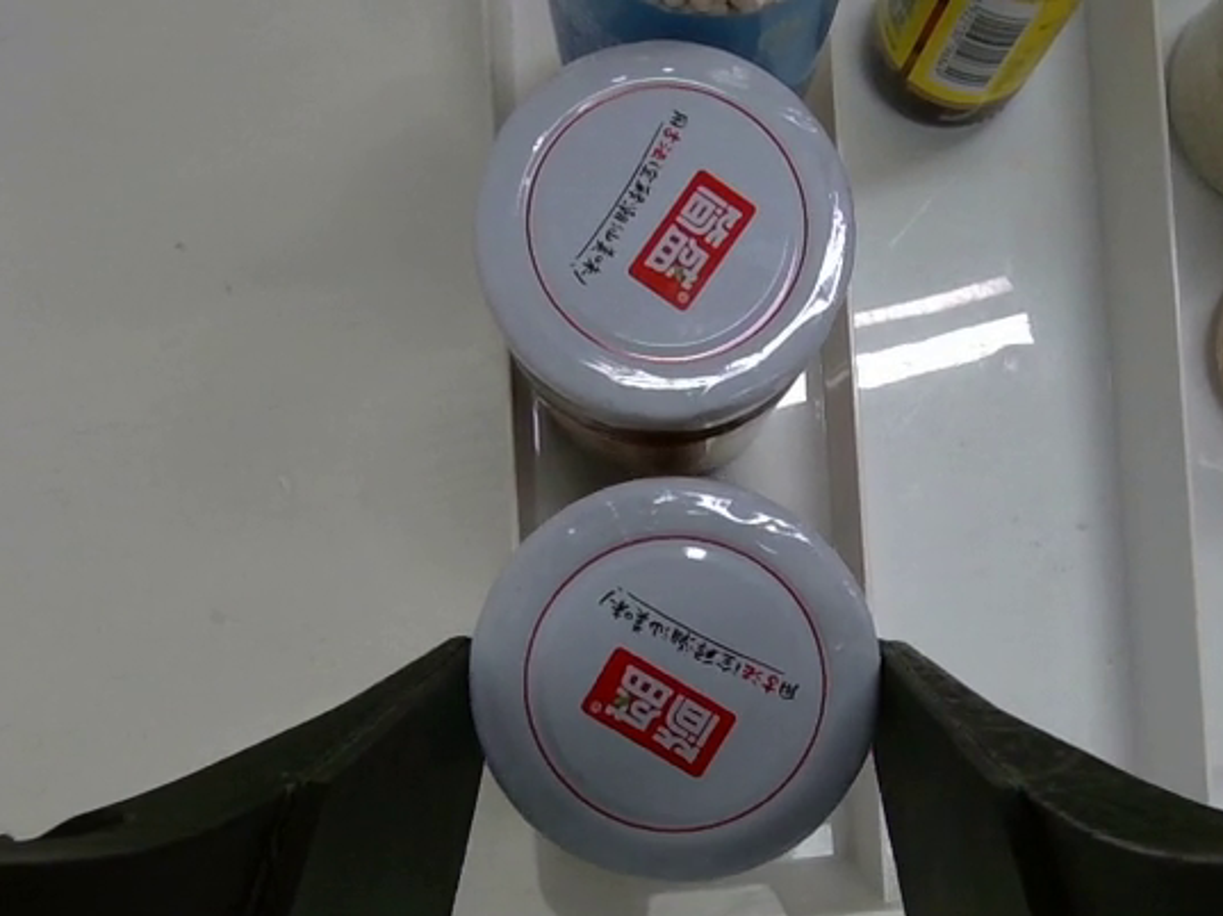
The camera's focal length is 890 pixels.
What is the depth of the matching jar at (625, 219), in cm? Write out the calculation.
Actual size ≈ 6.0 cm
Endpoints: (506, 125), (808, 363)
Apparent size = √((808 − 506)² + (363 − 125)²) = 385 px
Depth = focal length × actual size ÷ apparent size = 890 × 6.0 ÷ 385 = 13.9 cm
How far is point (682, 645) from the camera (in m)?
0.127
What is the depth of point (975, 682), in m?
0.239
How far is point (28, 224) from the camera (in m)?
0.224
